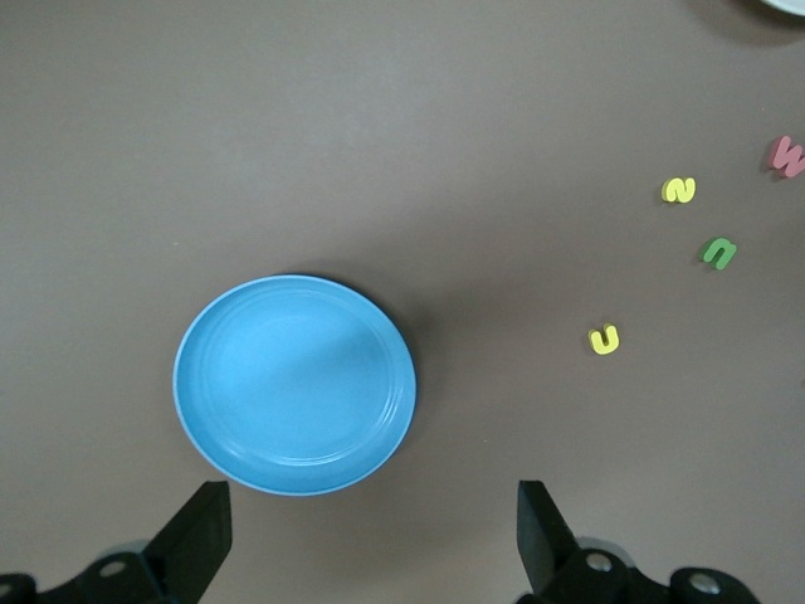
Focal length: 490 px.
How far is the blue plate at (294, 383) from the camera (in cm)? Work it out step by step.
Real size ≈ 19.5 cm
Edges: (174, 385), (414, 385)
Size in pixels = 414 - 174 = 240 px
Depth = focal length * real size / size in pixels = 490 * 19.5 / 240 = 39.8 cm
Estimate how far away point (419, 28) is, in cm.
36.1
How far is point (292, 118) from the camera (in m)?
0.37
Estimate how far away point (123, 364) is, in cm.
41.0
